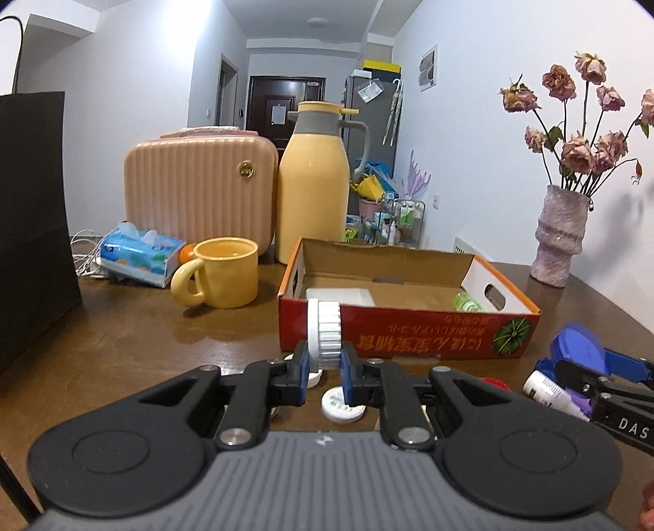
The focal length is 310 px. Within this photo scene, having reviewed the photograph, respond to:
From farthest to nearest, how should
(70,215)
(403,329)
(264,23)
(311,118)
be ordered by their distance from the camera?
1. (264,23)
2. (70,215)
3. (311,118)
4. (403,329)

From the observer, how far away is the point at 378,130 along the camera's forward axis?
2.802 m

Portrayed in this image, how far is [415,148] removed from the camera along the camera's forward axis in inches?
90.64

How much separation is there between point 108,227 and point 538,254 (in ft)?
11.152

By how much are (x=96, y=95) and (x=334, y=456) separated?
351.5 centimetres

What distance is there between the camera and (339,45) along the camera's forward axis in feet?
11.682

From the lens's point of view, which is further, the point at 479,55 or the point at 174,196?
the point at 479,55

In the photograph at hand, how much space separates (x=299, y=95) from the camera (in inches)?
161.04

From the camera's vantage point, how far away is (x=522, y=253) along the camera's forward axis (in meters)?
1.027

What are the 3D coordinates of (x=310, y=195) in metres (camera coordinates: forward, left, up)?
(0.527, 0.027, 0.137)

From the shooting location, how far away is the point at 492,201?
4.112ft

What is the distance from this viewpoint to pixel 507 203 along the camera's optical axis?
1127 millimetres

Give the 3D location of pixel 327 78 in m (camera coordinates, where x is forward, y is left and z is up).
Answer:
(3.952, -0.025, 2.935)

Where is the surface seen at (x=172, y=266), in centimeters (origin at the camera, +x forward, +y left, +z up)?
(46.1, 25.3, 1.0)

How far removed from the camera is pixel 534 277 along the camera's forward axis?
2.091 feet

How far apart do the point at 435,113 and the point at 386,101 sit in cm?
102.4

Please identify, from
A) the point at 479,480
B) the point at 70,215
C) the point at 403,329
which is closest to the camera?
the point at 479,480

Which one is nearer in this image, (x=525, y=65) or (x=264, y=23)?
(x=525, y=65)

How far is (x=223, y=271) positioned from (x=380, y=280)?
0.903 feet

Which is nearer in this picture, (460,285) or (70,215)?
(460,285)

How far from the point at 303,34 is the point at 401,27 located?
5.062ft

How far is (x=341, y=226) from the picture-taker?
58.5cm

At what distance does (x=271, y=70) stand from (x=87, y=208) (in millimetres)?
3263
